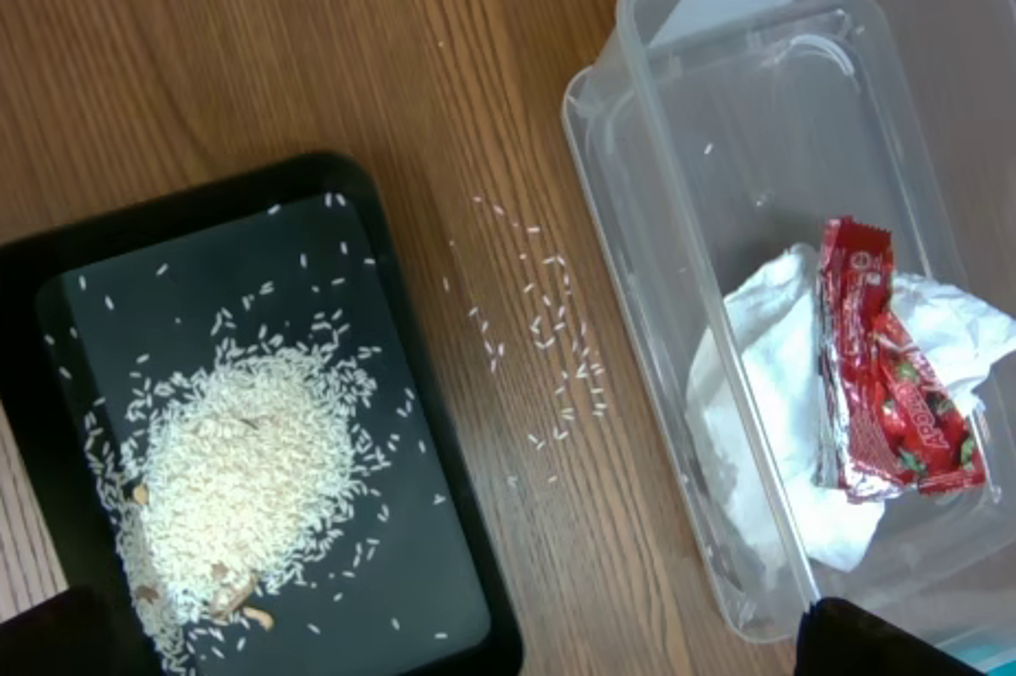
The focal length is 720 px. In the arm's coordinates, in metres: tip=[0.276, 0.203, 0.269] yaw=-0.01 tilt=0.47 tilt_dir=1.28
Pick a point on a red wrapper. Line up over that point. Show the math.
Red wrapper: pixel (894, 442)
Going straight down, the gripper lands at: (385, 436)
Error right in the picture: about 0.237 m
Error up in the picture: about 0.001 m
Picture right, in the arm's axes = (cos(yaw), sin(yaw)) = (cos(-0.01), sin(-0.01)) = (1.000, -0.010)
Picture up, in the arm's axes = (-sin(yaw), cos(yaw)) = (0.010, 1.000)
Move = error right * picture right + error up * picture up = 0.237 * (1.000, -0.010) + 0.001 * (0.010, 1.000) = (0.237, -0.001) m
Goal = tip + move = (0.276, 0.203) + (0.237, -0.001) = (0.513, 0.202) m
Distance to move = sqrt(0.237^2 + (-0.001)^2) = 0.237 m
Lined up before the move (within 0.02 m)? 0.237 >= 0.02, so no
